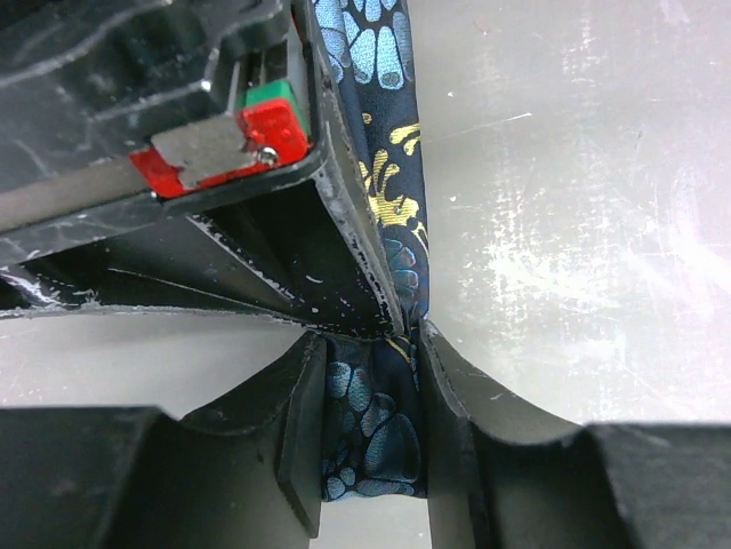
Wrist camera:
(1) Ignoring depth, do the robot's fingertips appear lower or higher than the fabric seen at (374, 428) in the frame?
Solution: Higher.
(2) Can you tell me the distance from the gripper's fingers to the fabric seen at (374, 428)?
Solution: 3.3 cm.
